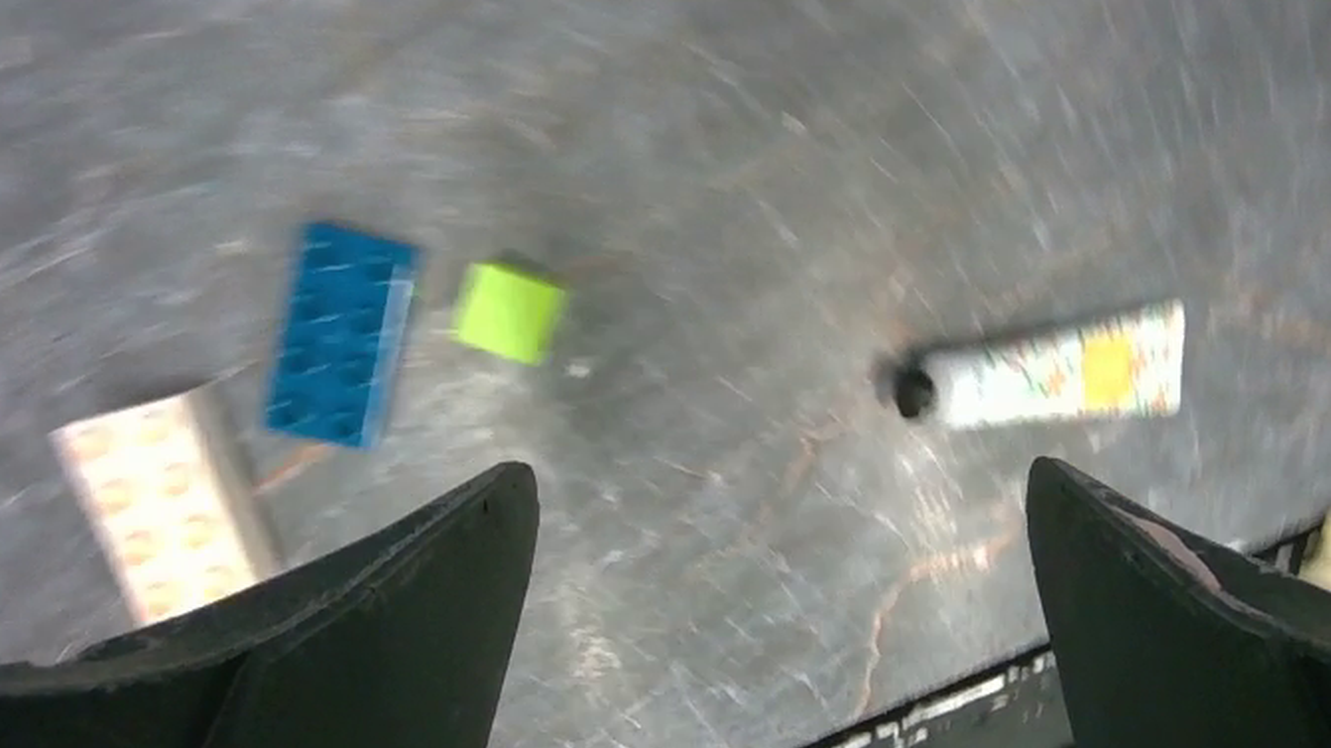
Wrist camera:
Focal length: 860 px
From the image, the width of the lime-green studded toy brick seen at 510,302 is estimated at three centimetres.
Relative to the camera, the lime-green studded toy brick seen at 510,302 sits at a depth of twenty-five centimetres.
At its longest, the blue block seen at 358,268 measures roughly six centimetres.
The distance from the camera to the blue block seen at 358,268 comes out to twenty-five centimetres.
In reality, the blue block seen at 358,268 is three centimetres wide.
